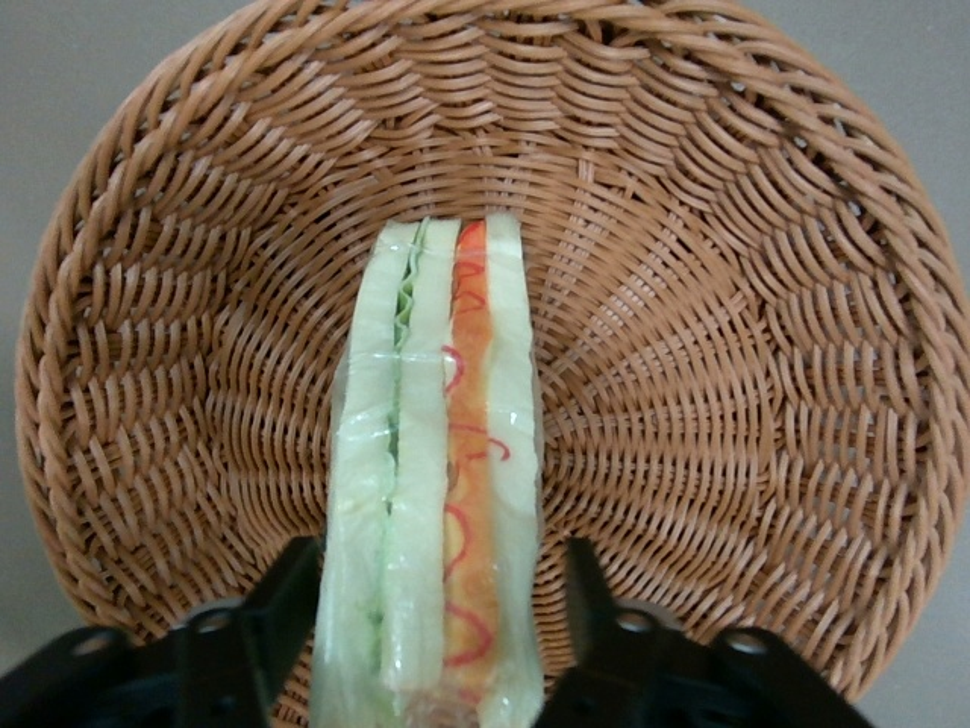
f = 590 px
Query: side-to-side offset of the reddish-brown wicker basket at column 726, row 305 from fingertips
Result: right 3.8 inches
Query: How much further along its pointing direction must the tool tip go to reach the level of the reddish-brown wicker basket at column 726, row 305?
Result: approx. 2.1 inches
Query: wrist camera vertical offset from the gripper's centerline to the reddish-brown wicker basket at column 726, row 305
Result: up 2.7 inches
